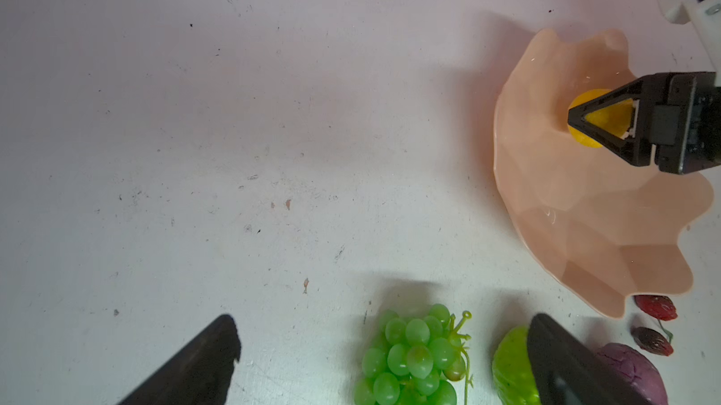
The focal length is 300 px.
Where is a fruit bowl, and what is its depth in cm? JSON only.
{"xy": [601, 214], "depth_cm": 32.5}
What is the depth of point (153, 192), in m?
0.227
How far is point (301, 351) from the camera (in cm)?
23.7
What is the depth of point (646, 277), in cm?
28.3
